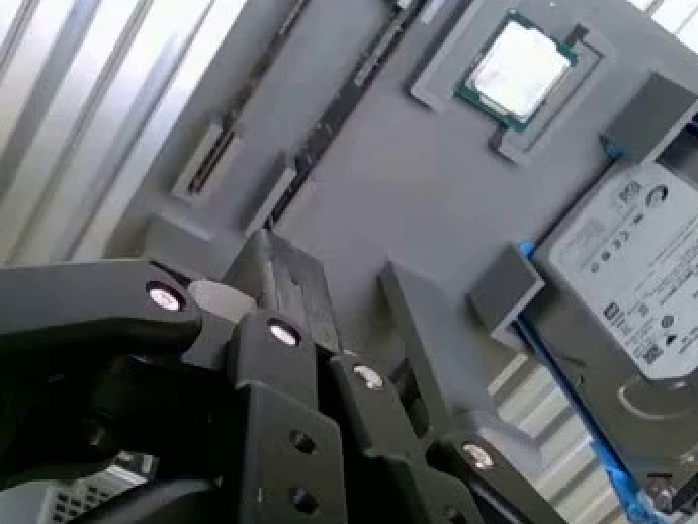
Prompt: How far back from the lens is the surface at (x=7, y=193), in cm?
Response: 34.6

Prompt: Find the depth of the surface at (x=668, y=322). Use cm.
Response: 30.1

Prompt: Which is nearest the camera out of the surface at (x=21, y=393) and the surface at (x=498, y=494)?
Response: surface at (x=21, y=393)

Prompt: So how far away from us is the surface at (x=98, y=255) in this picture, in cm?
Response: 36.4

